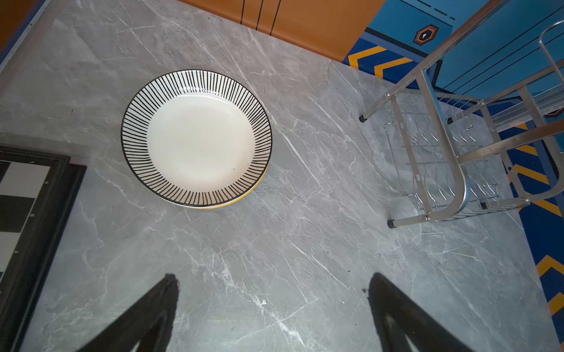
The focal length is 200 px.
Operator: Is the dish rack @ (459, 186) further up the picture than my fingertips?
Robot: yes
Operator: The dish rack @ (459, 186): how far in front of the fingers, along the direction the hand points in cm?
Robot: 18.2 centimeters
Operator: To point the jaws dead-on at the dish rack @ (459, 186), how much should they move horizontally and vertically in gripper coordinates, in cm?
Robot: right: 26.4 centimeters; down: 5.6 centimeters
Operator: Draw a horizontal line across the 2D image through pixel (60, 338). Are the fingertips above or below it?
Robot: above
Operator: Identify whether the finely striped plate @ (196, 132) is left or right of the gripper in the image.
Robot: left
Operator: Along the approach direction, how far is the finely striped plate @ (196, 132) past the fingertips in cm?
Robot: 26.2 centimeters
